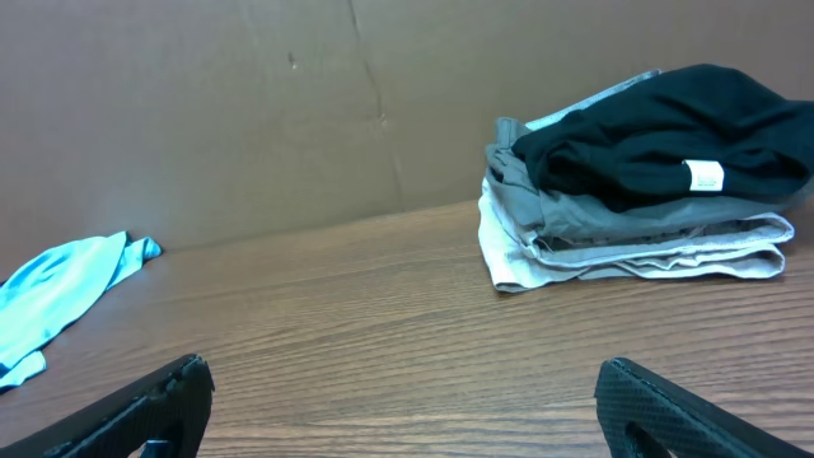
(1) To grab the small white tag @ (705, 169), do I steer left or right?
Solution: Right
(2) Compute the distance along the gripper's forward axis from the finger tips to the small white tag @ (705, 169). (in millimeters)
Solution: About 277 mm
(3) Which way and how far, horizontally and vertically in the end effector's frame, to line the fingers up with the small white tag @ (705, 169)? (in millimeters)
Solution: Right 262 mm and down 32 mm
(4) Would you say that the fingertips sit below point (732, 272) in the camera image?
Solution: Yes
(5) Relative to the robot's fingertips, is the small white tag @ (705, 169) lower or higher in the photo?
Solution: Higher
